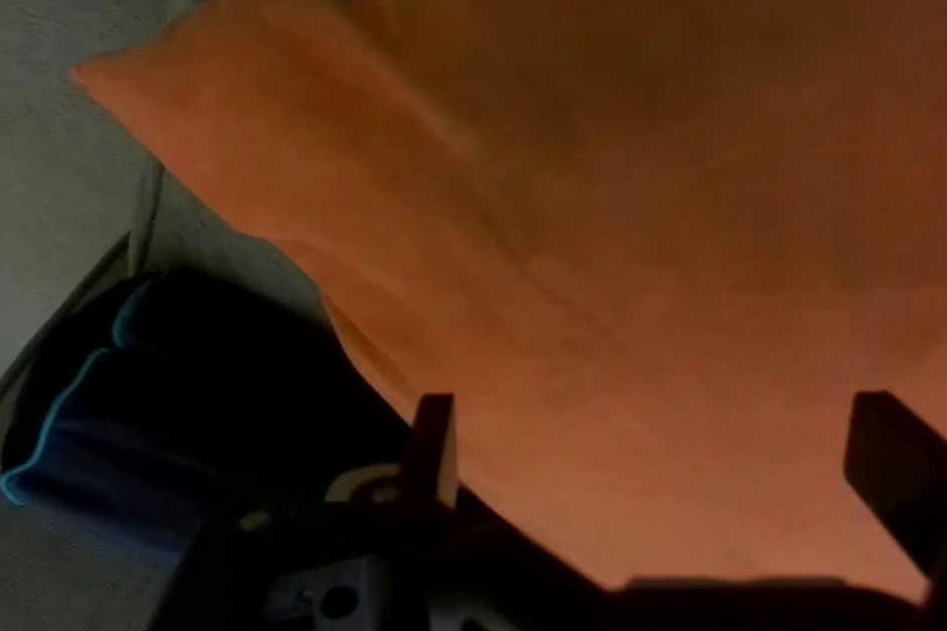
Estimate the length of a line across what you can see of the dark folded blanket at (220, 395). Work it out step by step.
Actual span ≈ 17.0 cm
Edge pixels: (158, 559), (259, 294)
Span in the image = √((259 − 158)² + (559 − 294)²) = 284 px
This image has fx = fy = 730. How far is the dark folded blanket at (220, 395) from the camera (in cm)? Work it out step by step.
Distance from the camera = focal length × actual span / span in the image = 730 × 17.0 / 284 = 43.7 cm
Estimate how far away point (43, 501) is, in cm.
44.9
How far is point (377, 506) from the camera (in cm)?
11.1
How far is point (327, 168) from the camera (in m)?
0.190
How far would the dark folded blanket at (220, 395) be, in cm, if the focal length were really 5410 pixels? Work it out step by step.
Distance from the camera = focal length × actual span / span in the image = 5410 × 17.0 / 284 = 323.8 cm
